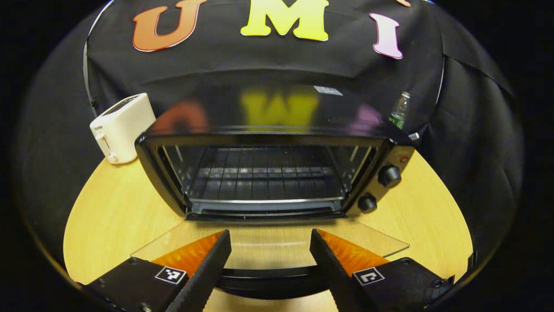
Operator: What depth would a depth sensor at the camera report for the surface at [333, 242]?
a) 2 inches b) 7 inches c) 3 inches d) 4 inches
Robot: d) 4 inches
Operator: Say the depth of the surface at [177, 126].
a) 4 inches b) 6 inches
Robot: b) 6 inches
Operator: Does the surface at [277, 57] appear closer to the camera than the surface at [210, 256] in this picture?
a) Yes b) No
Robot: b) No
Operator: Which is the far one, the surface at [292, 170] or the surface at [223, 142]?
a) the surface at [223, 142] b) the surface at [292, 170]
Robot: b) the surface at [292, 170]
